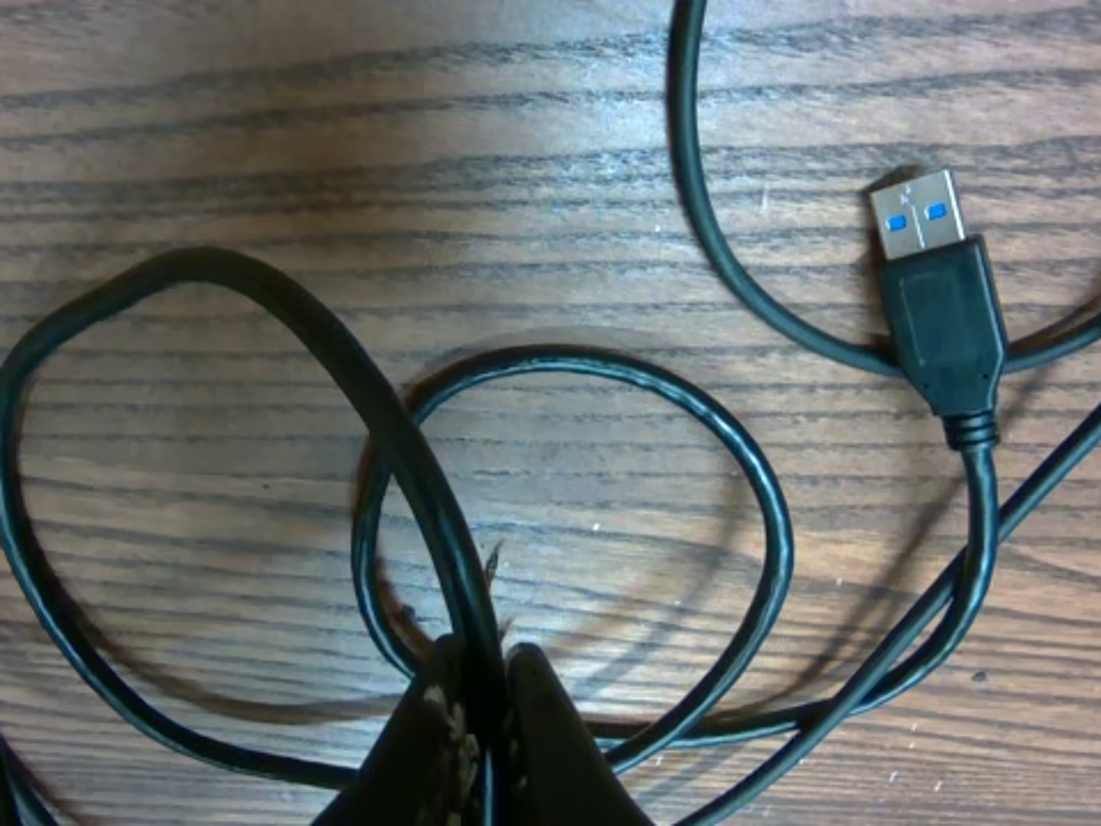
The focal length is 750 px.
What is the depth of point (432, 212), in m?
0.12
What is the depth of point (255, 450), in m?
0.14
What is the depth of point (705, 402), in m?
0.14
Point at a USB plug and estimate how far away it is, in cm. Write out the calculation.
Position in the image: (939, 294)
Edges: (912, 179), (972, 446)
Apparent size = √((972 - 912)² + (446 - 179)²) = 274 px
True size ≈ 4.9 cm
Depth = focal length × true size / apparent size = 750 × 4.9 / 274 = 13.4 cm
